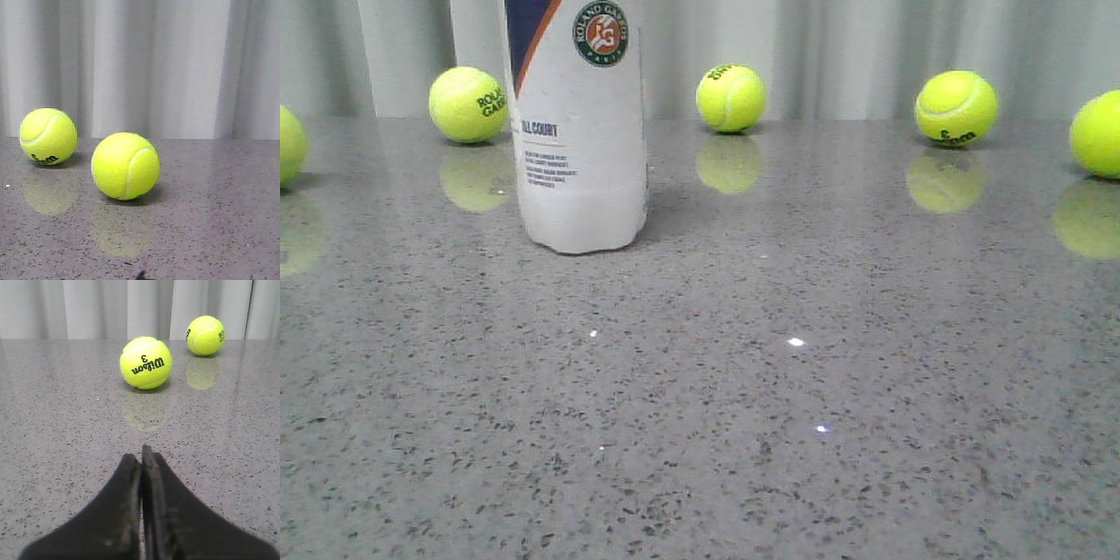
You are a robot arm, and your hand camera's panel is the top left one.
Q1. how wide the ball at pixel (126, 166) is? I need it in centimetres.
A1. It measures about 6.6 cm.

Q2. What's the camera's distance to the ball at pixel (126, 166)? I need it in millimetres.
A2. Somewhere near 399 mm.

